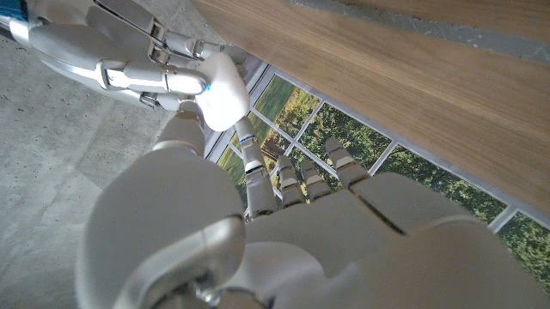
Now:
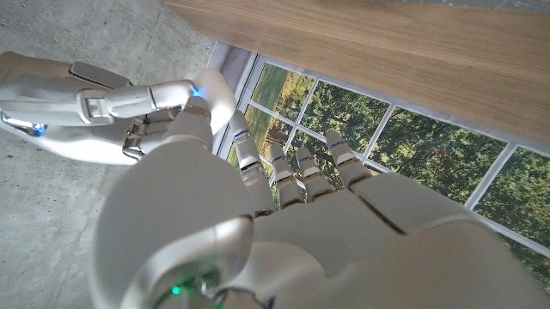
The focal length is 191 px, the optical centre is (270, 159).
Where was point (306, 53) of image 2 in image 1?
[316, 72]
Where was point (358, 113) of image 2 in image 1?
[359, 143]
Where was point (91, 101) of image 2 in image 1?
moved
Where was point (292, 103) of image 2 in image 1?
[294, 119]
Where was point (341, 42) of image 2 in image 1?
[353, 66]
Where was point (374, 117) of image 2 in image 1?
[374, 150]
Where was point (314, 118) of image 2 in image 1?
[314, 139]
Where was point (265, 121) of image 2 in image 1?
[263, 131]
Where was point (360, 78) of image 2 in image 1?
[366, 108]
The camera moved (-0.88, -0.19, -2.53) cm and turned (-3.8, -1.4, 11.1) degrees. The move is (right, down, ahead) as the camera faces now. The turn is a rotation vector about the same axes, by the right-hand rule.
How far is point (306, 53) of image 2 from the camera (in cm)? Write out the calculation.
Same point in image 1: (316, 72)
Lens distortion: small, but non-square pixels can throw off triangulation
Estimated depth ≈ 45.5 cm
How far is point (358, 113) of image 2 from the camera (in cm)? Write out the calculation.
Same point in image 1: (359, 143)
Lens distortion: small
With the camera's turn undone = (359, 143) rotated by (3.8, 1.4, -11.1) degrees = (360, 112)
Disparity in x = 360 − 358 = 2 px, too small to triangulate
Estimated depth ≈ 46.9 cm
